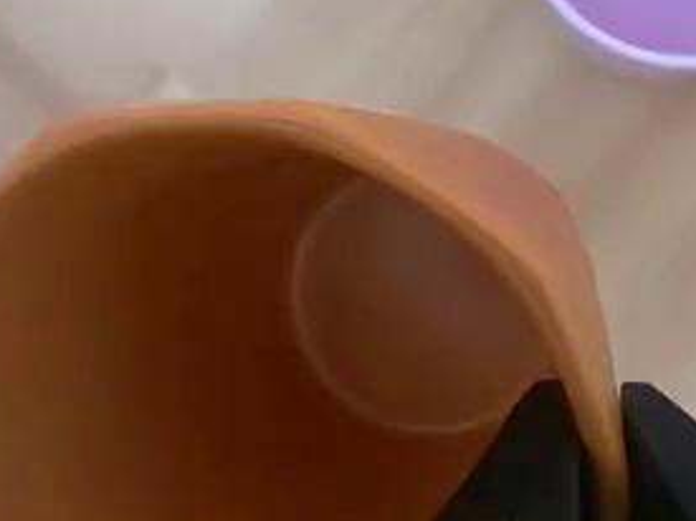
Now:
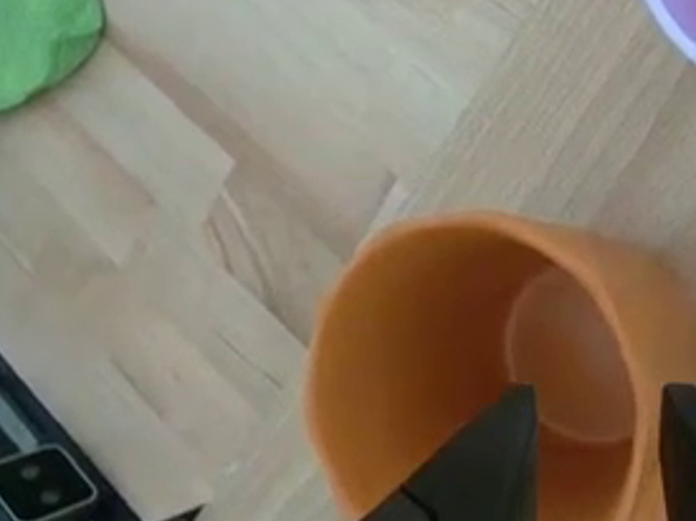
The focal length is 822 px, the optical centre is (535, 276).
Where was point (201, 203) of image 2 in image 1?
out of view
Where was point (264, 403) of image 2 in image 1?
out of view
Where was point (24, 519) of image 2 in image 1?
out of view
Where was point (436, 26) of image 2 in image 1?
out of view
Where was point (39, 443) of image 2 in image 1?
out of view
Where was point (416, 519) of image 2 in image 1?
on the gripper
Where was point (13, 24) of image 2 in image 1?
out of view
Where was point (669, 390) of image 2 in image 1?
on the gripper
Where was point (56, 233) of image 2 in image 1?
out of view
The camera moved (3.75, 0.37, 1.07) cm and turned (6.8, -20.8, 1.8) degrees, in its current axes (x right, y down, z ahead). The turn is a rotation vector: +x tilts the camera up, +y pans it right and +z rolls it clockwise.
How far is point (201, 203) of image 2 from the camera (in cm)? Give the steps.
In image 1: out of view, so can't triangulate
Depth ≈ 39.5 cm
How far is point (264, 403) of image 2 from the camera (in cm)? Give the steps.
In image 1: out of view, so can't triangulate
Depth ≈ 38.7 cm
